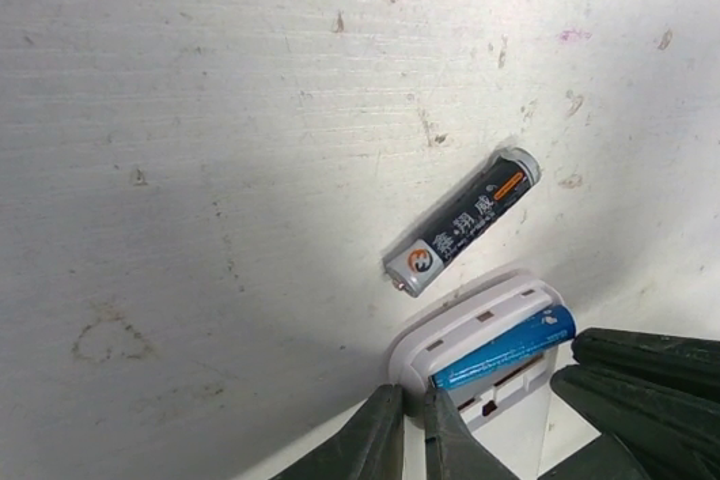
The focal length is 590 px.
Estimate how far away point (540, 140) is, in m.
0.145
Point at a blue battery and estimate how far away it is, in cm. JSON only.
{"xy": [503, 347], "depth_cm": 15.6}
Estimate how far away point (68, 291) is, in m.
0.089
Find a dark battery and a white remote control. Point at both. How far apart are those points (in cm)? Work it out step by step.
Dark battery: pixel (463, 220), depth ≈ 13.0 cm
White remote control: pixel (478, 302), depth ≈ 15.6 cm
Difference across the image ≈ 1.8 cm
Depth difference = 15.6 - 13.0 = 2.6 cm
Straight-line distance = √(difference across the image² + depth difference²) = √(1.8² + 2.6²) = 3.2 cm
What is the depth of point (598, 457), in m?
0.330
